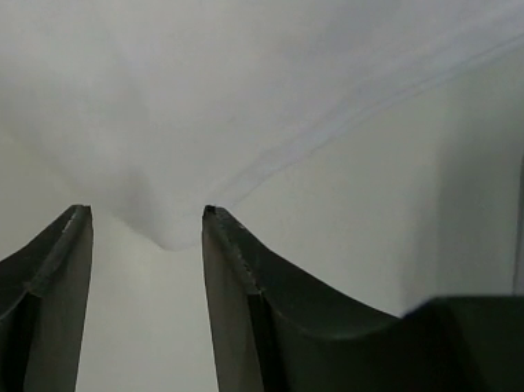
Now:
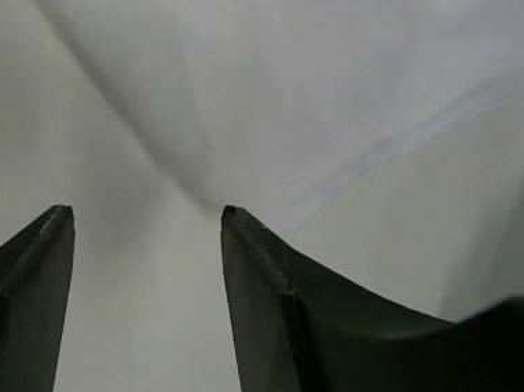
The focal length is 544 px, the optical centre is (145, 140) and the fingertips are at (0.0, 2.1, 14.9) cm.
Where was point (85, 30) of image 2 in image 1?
[1, 103]
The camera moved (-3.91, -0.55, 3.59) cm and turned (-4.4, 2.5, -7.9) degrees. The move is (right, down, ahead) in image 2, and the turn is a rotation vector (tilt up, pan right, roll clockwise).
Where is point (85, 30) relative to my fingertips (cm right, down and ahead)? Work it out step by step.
Match in image 1: (1, 103)
Lens distortion: small
Without the rotation = (1, 103) rotated by (4.4, -2.5, 7.9) degrees = (-17, 39)
Disparity in x = -17 − 85 = -102 px
Pixels from centre = -17 − 145 = -162 px
Depth = (focal length × move right − pixels from centre × move ahead) / disparity = (544 × (-3.91) − (-162) × 3.59) / (-102) = (-2127.04 − (-581.58)) / (-102) = -1545.46 / (-102) = 15.2 cm
Right of the camera = (x − centre x) × depth / focal length = (85 − 145) × 15.2 / 544 = -1.7 cm
Down from the camera = (y − centre y) × depth / focal length = (30 − 140) × 15.2 / 544 = -3.1 cm
Offset = (right, down, depth) − fingertips = (-1.7, -3.1, 15.2) − (0.0, 2.1, 14.9) = (-1.7, -5.2, 0.3) cm
Would the fingertips close on that exact spot? no
